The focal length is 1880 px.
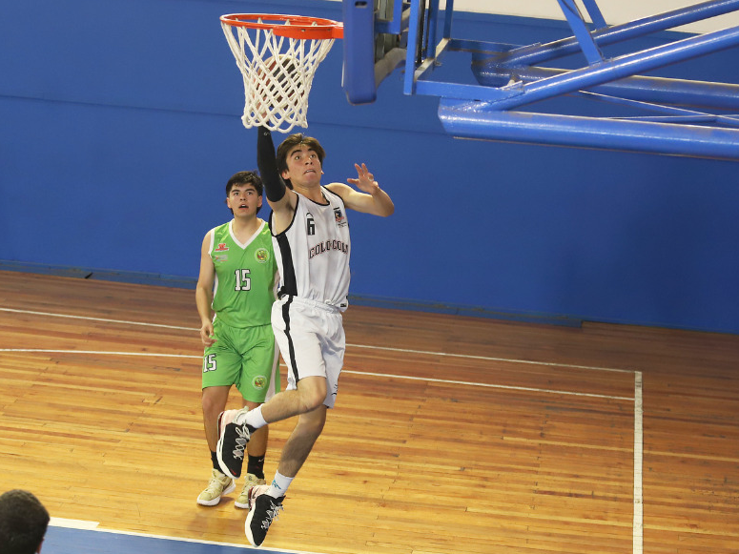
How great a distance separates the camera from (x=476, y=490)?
1159cm

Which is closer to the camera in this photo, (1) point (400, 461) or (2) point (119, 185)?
(1) point (400, 461)

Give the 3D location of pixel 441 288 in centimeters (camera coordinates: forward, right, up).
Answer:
(2028, 78, -12)

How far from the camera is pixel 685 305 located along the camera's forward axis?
19.8 m

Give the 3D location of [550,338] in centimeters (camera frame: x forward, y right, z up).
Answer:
(1871, 180, -61)

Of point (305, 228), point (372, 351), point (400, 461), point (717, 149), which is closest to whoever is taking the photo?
point (717, 149)

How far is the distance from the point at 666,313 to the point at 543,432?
21.3 feet

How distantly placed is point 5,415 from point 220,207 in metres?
7.94

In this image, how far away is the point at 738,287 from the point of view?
64.5ft

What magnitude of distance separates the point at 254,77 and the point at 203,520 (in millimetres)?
2628

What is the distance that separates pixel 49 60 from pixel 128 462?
942 cm

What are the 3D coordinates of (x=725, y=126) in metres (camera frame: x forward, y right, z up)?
(8.44, 1.60, 0.68)

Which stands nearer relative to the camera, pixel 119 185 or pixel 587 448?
pixel 587 448

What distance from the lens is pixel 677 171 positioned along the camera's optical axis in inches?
758

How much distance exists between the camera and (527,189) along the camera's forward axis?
64.8 feet

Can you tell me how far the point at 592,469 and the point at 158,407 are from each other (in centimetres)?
319

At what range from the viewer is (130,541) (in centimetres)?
969

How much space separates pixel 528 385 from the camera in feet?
51.6

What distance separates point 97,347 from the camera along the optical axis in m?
16.0

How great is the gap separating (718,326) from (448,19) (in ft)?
34.8

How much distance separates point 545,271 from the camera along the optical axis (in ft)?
65.4

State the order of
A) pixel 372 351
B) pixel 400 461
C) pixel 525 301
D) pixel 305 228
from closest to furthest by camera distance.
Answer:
pixel 305 228
pixel 400 461
pixel 372 351
pixel 525 301
